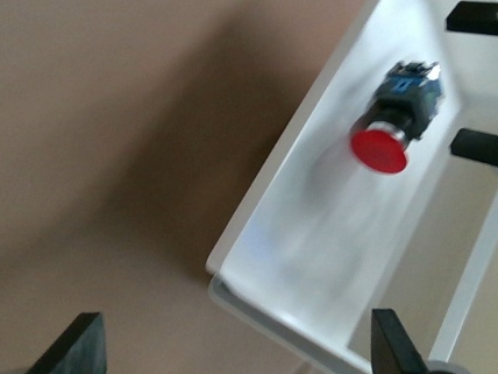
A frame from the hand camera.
The button at (396, 114) measures 4.0 cm across.
In this image, the depth of the button at (396, 114) is roughly 28.8 cm.
